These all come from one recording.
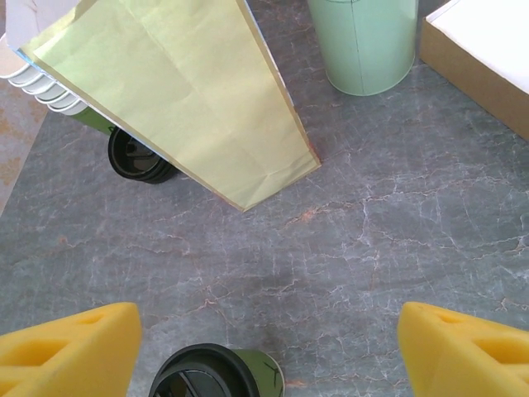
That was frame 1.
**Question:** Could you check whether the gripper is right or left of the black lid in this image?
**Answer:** right

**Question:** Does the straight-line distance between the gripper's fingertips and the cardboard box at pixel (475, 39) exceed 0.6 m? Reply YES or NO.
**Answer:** NO.

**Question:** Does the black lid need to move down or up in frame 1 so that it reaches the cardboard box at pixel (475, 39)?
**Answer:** up

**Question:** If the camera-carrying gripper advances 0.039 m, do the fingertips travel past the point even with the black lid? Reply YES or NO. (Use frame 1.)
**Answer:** NO.

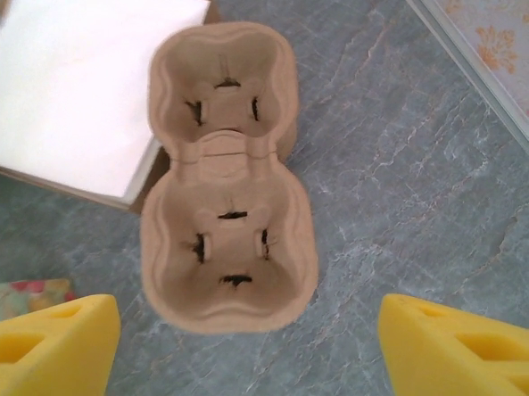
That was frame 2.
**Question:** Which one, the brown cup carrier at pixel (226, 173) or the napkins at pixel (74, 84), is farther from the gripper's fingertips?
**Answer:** napkins

